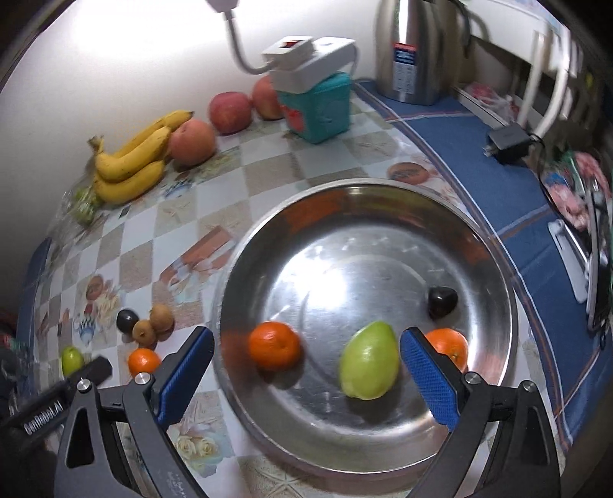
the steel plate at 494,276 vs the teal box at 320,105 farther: teal box
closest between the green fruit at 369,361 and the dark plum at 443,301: green fruit
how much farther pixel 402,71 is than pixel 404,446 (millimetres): 153
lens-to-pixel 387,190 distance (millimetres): 192
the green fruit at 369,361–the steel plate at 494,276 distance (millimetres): 125
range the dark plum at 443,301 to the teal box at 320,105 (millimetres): 240
